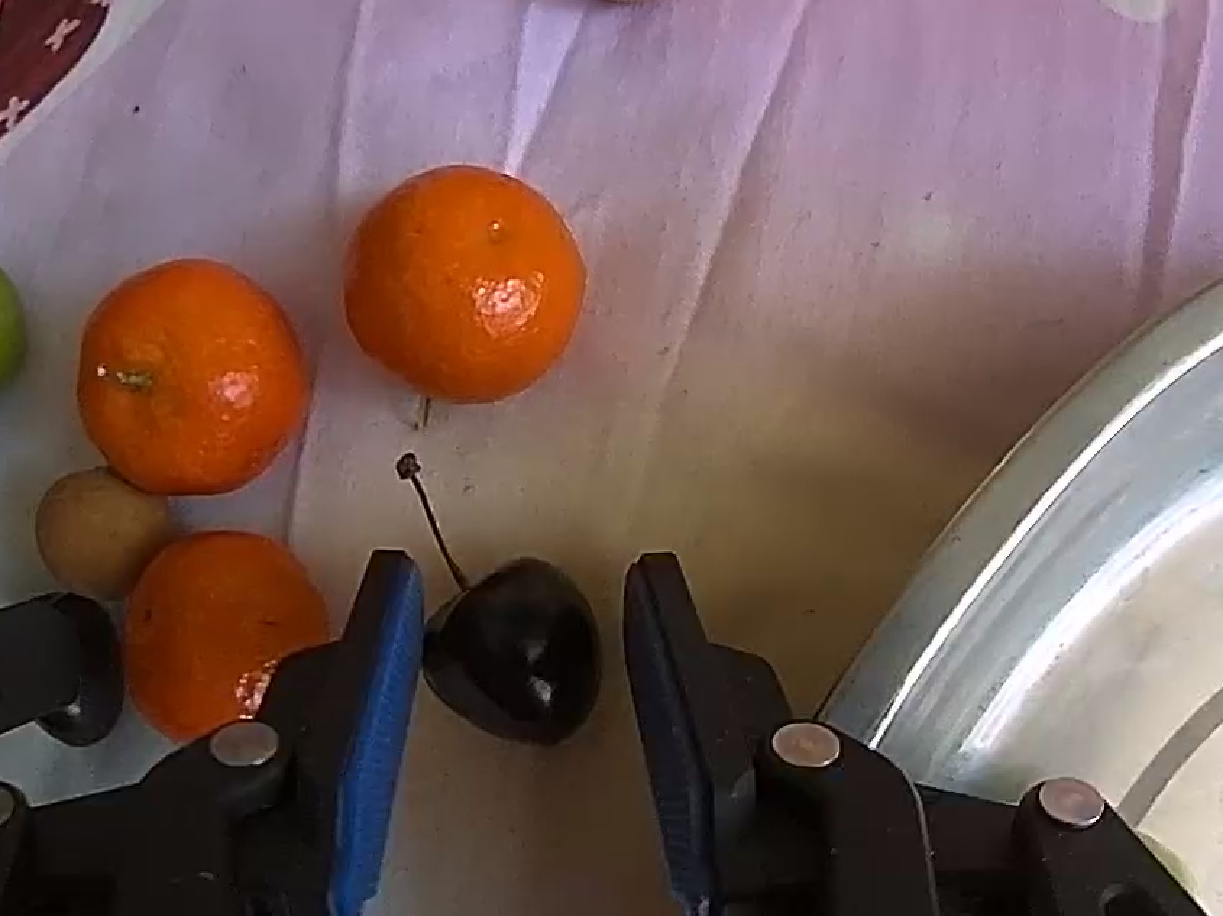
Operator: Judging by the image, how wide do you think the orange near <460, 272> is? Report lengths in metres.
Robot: 0.036m
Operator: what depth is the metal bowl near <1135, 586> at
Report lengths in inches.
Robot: 4.3in
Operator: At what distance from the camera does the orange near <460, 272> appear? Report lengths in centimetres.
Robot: 12.6cm
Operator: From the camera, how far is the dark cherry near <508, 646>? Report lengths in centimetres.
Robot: 11.7cm
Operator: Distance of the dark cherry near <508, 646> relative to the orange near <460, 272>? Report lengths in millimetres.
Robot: 53mm
